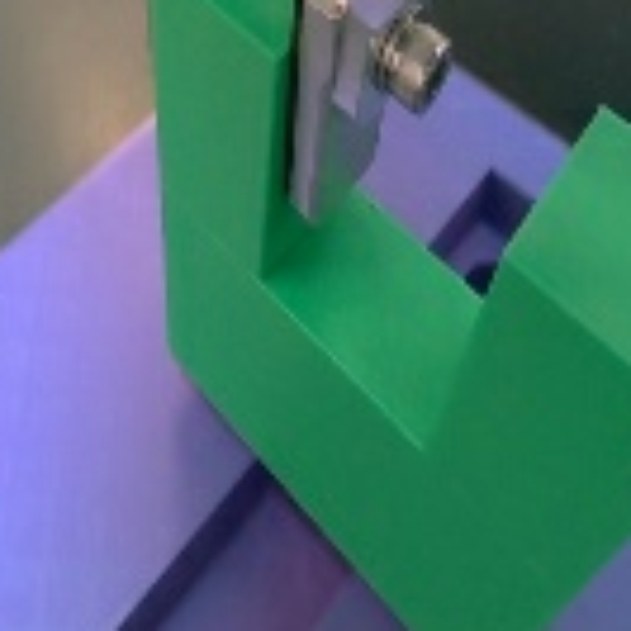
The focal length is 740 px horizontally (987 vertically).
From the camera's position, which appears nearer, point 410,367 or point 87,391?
point 410,367

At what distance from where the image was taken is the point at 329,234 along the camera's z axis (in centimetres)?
16.2

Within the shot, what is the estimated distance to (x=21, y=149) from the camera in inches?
12.69

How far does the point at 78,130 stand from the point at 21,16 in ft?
0.25

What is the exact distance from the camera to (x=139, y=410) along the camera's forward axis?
0.21m

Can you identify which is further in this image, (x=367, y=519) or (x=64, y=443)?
(x=64, y=443)

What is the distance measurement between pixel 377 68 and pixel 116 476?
122mm

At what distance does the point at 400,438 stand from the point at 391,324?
1.8cm

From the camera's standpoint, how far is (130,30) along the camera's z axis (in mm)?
363

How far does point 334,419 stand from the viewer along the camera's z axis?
16.0 centimetres

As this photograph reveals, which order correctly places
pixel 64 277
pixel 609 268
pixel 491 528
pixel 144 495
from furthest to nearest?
pixel 64 277, pixel 144 495, pixel 491 528, pixel 609 268

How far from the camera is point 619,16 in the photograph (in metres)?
0.36

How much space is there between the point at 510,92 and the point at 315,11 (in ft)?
0.82

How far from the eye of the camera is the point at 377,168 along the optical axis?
255 millimetres

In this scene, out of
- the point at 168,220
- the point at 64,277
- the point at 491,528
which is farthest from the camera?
the point at 64,277

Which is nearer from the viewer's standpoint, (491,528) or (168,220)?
(491,528)

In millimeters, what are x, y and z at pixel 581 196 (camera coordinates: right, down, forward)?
(38, -13, 110)

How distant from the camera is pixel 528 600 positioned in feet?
0.47

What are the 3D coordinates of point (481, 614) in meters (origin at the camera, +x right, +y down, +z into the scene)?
(0.033, 0.045, 0.156)

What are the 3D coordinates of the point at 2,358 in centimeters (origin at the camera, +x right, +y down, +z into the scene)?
(-9.3, 1.0, 21.1)

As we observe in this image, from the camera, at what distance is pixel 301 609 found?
208 millimetres

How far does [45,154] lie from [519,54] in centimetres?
22.1

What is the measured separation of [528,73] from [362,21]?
261 millimetres
